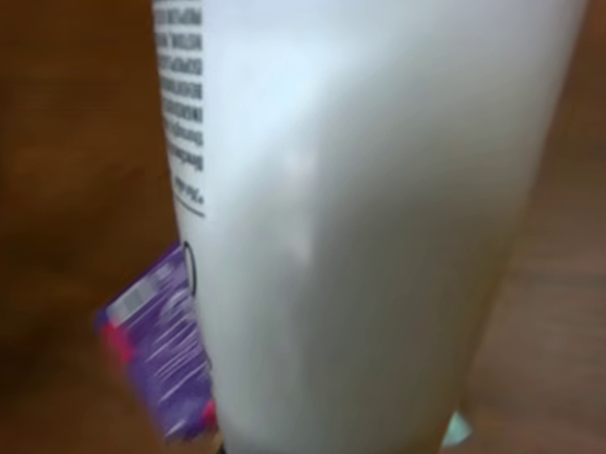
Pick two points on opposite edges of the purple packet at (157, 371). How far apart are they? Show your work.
Real size ~ 11.7 cm
Endpoints: (138, 281), (172, 438)
Apparent size = sqrt((172 - 138)**2 + (438 - 281)**2) = 161 px
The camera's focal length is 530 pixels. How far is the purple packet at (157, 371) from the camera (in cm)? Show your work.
Depth = focal length * real size / apparent size = 530 * 11.7 / 161 = 38.5 cm
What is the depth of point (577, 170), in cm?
40.2
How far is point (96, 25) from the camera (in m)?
0.58
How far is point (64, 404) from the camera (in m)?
0.46
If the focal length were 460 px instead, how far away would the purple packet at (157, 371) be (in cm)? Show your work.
Depth = focal length * real size / apparent size = 460 * 11.7 / 161 = 33.4 cm
